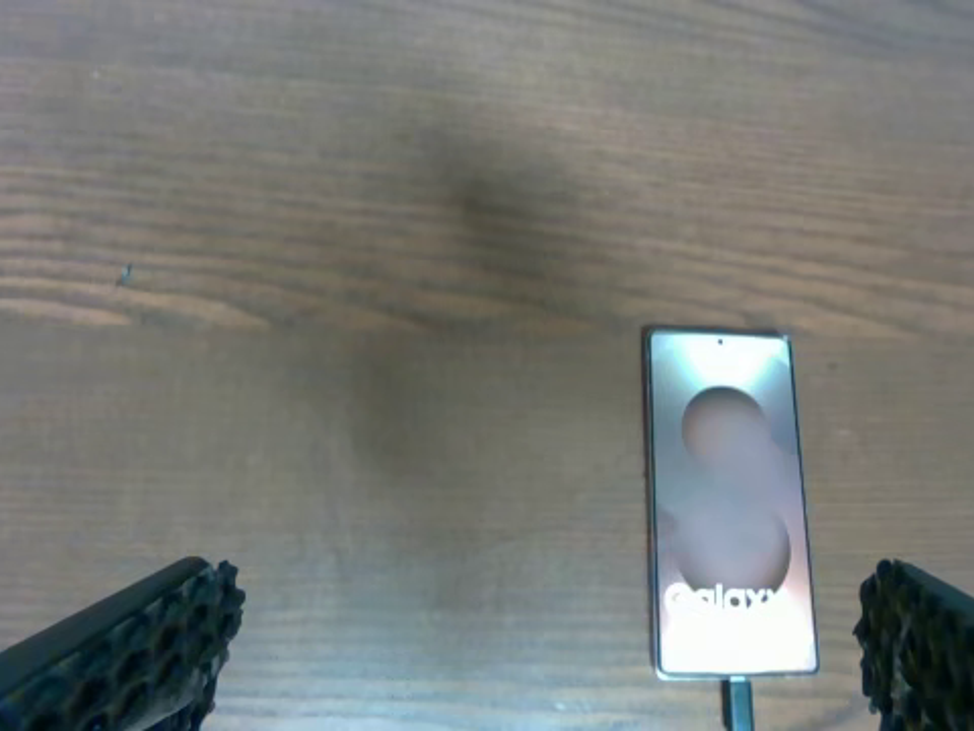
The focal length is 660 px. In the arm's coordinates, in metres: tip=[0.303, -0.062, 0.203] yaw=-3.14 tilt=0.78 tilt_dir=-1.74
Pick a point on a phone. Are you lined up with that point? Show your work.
Phone: at (727, 488)
Going straight down, the gripper lands at: (467, 586)
Offset right in the picture ≈ 0.122 m
Offset up in the picture ≈ 0.046 m
Picture right, in the arm's axes = (cos(yaw), sin(yaw)) = (cos(-3.14), sin(-3.14)) = (-1.000, -0.002)
Picture up, in the arm's axes = (-sin(yaw), cos(yaw)) = (0.002, -1.000)
Move = offset right × picture right + offset up × picture up = 0.122 × (-1.000, -0.002) + 0.046 × (0.002, -1.000) = (-0.122, -0.046) m
Goal = tip + move = (0.303, -0.062) + (-0.122, -0.046) = (0.181, -0.108) m
Distance to move = √((-0.122)² + (-0.046)²) = 0.130 m
Lined up (within 0.02 m)? 0.130 ≥ 0.02, so no
